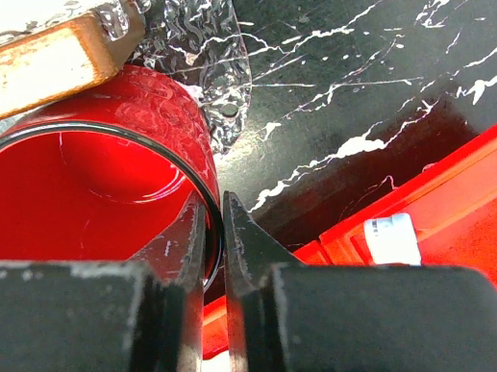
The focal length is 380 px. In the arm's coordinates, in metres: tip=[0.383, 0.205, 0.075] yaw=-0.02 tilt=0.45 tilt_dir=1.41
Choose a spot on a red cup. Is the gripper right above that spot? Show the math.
Red cup: at (83, 196)
Where the gripper would land: (216, 201)
Error right in the image ≈ -0.065 m
Error up in the image ≈ -0.018 m
Image right, in the arm's axes = (cos(yaw), sin(yaw)) = (cos(-0.02), sin(-0.02)) = (1.000, -0.020)
Image up, in the arm's axes = (-sin(yaw), cos(yaw)) = (0.020, 1.000)
Move = error right × image right + error up × image up = -0.065 × (1.000, -0.020) + (-0.018) × (0.020, 1.000) = (-0.065, -0.017) m
Target = tip + move = (0.383, 0.205) + (-0.065, -0.017) = (0.318, 0.188) m
Distance to move = √((-0.065)² + (-0.017)²) = 0.067 m
Lined up (within 0.02 m)? 0.067 ≥ 0.02, so no
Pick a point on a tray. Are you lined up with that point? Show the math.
Tray: at (188, 4)
Where the gripper would land: (216, 201)
Error right in the image ≈ -0.008 m
Error up in the image ≈ 0.070 m
Image right, in the arm's axes = (cos(yaw), sin(yaw)) = (cos(-0.02), sin(-0.02)) = (1.000, -0.020)
Image up, in the arm's axes = (-sin(yaw), cos(yaw)) = (0.020, 1.000)
Move = error right × image right + error up × image up = -0.008 × (1.000, -0.020) + 0.070 × (0.020, 1.000) = (-0.007, 0.070) m
Target = tip + move = (0.383, 0.205) + (-0.007, 0.070) = (0.376, 0.275) m
Distance to move = √((-0.007)² + 0.070²) = 0.070 m
Lined up (within 0.02 m)? 0.070 ≥ 0.02, so no
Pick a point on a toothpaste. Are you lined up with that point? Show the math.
Toothpaste: at (391, 237)
Where the gripper would land: (216, 201)
Error right in the image ≈ 0.084 m
Error up in the image ≈ -0.031 m
Image right, in the arm's axes = (cos(yaw), sin(yaw)) = (cos(-0.02), sin(-0.02)) = (1.000, -0.020)
Image up, in the arm's axes = (-sin(yaw), cos(yaw)) = (0.020, 1.000)
Move = error right × image right + error up × image up = 0.084 × (1.000, -0.020) + (-0.031) × (0.020, 1.000) = (0.083, -0.033) m
Target = tip + move = (0.383, 0.205) + (0.083, -0.033) = (0.466, 0.172) m
Distance to move = √(0.083² + (-0.033)²) = 0.089 m
Lined up (within 0.02 m)? 0.089 ≥ 0.02, so no
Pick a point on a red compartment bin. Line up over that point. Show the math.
Red compartment bin: at (449, 215)
Where the gripper would land: (216, 201)
Error right in the image ≈ 0.120 m
Error up in the image ≈ -0.029 m
Image right, in the arm's axes = (cos(yaw), sin(yaw)) = (cos(-0.02), sin(-0.02)) = (1.000, -0.020)
Image up, in the arm's axes = (-sin(yaw), cos(yaw)) = (0.020, 1.000)
Move = error right × image right + error up × image up = 0.120 × (1.000, -0.020) + (-0.029) × (0.020, 1.000) = (0.119, -0.031) m
Target = tip + move = (0.383, 0.205) + (0.119, -0.031) = (0.502, 0.174) m
Distance to move = √(0.119² + (-0.031)²) = 0.123 m
Lined up already (within 0.02 m)? 0.123 ≥ 0.02, so no
